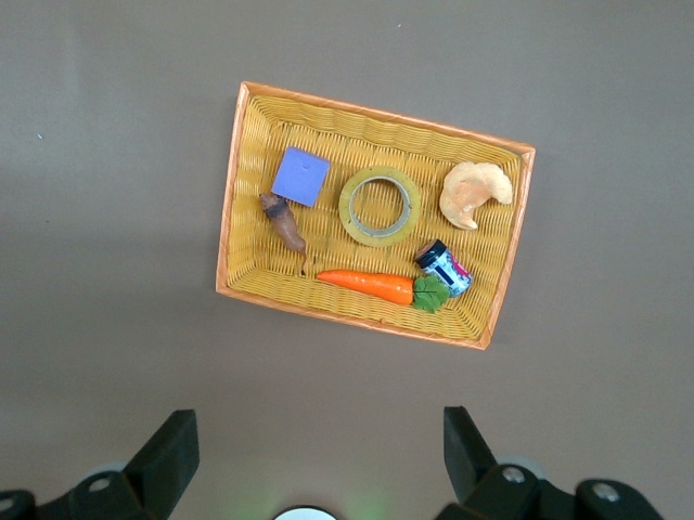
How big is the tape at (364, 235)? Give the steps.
Real size ≈ 11.1 cm
Edge pixels: (338, 206), (420, 206)
Apparent size = 420 − 338 = 82 px
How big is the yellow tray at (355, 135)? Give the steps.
Real size ≈ 39.6 cm
Edge pixels: (225, 187), (516, 249)
Apparent size = √((516 − 225)² + (249 − 187)²) = 298 px
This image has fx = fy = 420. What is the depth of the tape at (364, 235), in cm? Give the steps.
Distance from the camera = focal length × real size ÷ apparent size = 420 × 11.1 ÷ 82 = 56.9 cm
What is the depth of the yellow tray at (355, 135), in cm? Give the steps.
Distance from the camera = focal length × real size ÷ apparent size = 420 × 39.6 ÷ 298 = 55.8 cm
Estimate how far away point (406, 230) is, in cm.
57.8
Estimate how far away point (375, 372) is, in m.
0.664
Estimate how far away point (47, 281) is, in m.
0.644
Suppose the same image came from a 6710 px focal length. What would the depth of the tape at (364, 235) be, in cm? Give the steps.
Distance from the camera = focal length × real size ÷ apparent size = 6710 × 11.1 ÷ 82 = 908.3 cm
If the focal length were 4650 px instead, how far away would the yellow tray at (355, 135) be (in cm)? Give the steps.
Distance from the camera = focal length × real size ÷ apparent size = 4650 × 39.6 ÷ 298 = 617.9 cm
